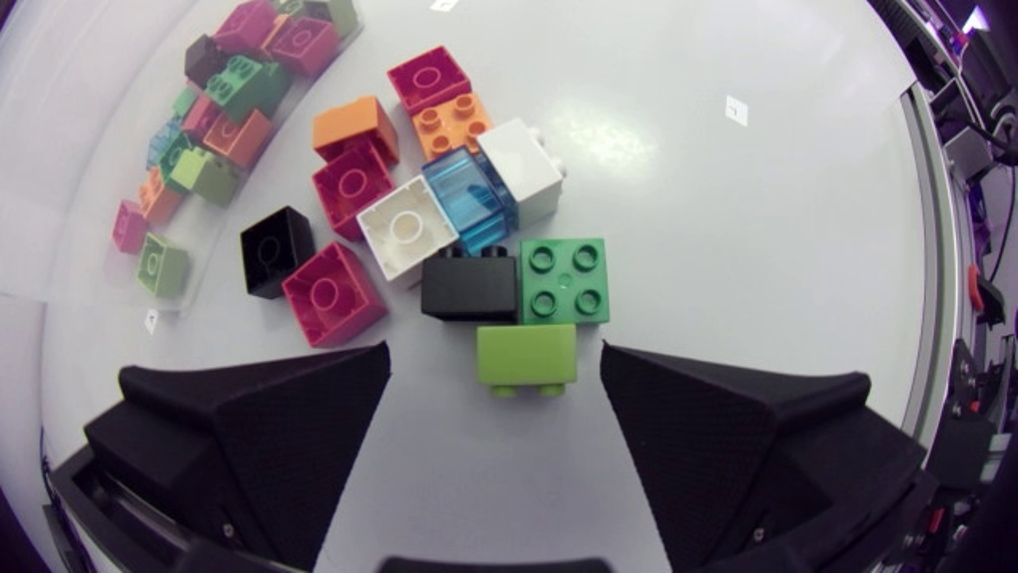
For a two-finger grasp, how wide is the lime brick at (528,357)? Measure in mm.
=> 19 millimeters.
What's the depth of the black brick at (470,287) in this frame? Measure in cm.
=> 11.8 centimeters.
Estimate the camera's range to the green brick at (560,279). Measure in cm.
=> 12.7 centimeters.
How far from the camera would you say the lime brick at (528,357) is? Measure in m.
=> 0.111 meters.
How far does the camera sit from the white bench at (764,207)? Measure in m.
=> 0.146 meters.
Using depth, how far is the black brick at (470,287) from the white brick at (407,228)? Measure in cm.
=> 3.7 centimeters.
